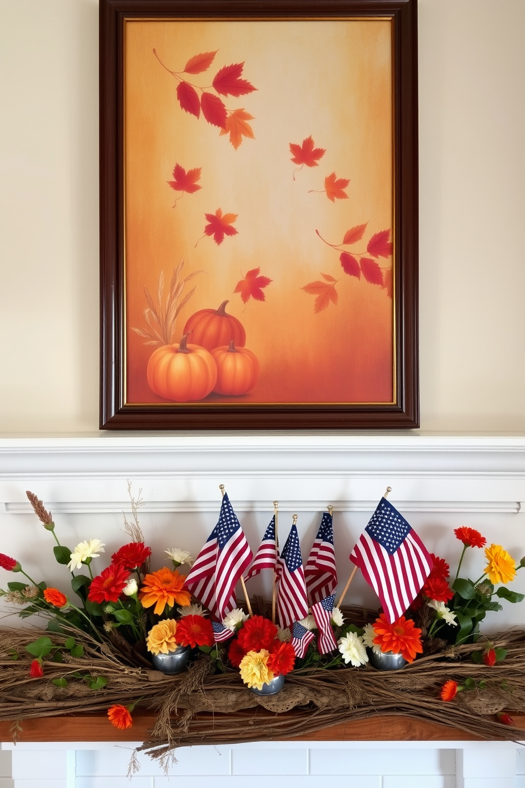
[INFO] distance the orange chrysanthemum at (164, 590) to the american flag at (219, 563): 11.7 centimeters
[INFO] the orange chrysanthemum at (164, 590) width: 8.6 centimeters
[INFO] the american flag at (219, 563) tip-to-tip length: 22.0 centimeters
